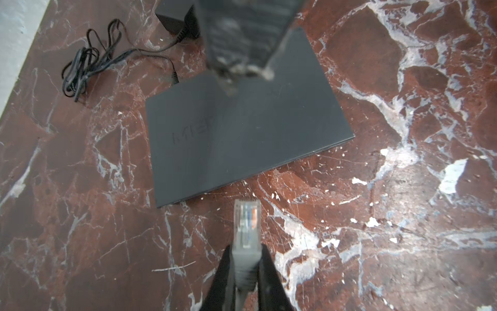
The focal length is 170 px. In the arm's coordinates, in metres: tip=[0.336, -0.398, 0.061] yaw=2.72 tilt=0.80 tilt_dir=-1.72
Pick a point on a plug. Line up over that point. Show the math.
Plug: pixel (246, 223)
Where the gripper would land: (245, 256)
Offset right in the image ≈ 0.007 m
Offset up in the image ≈ 0.016 m
Image right, in the arm's axes = (cos(yaw), sin(yaw)) = (cos(2.72), sin(2.72)) = (-0.912, 0.409)
Image up, in the arm's axes = (-sin(yaw), cos(yaw)) = (-0.409, -0.912)
Move = offset right × image right + offset up × image up = 0.007 × (-0.912, 0.409) + 0.016 × (-0.409, -0.912) = (-0.013, -0.012) m
New position = tip + move = (0.336, -0.398) + (-0.013, -0.012) = (0.323, -0.410) m
Distance to move = √((-0.013)² + (-0.012)²) = 0.018 m
Already lined up (within 0.02 m)? 0.018 < 0.02, so yes
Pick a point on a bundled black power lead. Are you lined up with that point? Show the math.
Bundled black power lead: pixel (86, 61)
Where the gripper would land: (245, 256)
Offset right in the image ≈ -0.239 m
Offset up in the image ≈ 0.211 m
Image right, in the arm's axes = (cos(yaw), sin(yaw)) = (cos(2.72), sin(2.72)) = (-0.912, 0.409)
Image up, in the arm's axes = (-sin(yaw), cos(yaw)) = (-0.409, -0.912)
Move = offset right × image right + offset up × image up = -0.239 × (-0.912, 0.409) + 0.211 × (-0.409, -0.912) = (0.132, -0.290) m
New position = tip + move = (0.336, -0.398) + (0.132, -0.290) = (0.468, -0.688) m
Distance to move = √(0.132² + (-0.290)²) = 0.319 m
Lined up (within 0.02 m)? 0.319 ≥ 0.02, so no
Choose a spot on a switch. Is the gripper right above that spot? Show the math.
Switch: pixel (242, 135)
Where the gripper would land: (245, 256)
Offset right in the image ≈ -0.008 m
Offset up in the image ≈ 0.075 m
Image right, in the arm's axes = (cos(yaw), sin(yaw)) = (cos(2.72), sin(2.72)) = (-0.912, 0.409)
Image up, in the arm's axes = (-sin(yaw), cos(yaw)) = (-0.409, -0.912)
Move = offset right × image right + offset up × image up = -0.008 × (-0.912, 0.409) + 0.075 × (-0.409, -0.912) = (-0.023, -0.072) m
New position = tip + move = (0.336, -0.398) + (-0.023, -0.072) = (0.313, -0.470) m
Distance to move = √((-0.023)² + (-0.072)²) = 0.076 m
Lined up (within 0.02 m)? 0.076 ≥ 0.02, so no
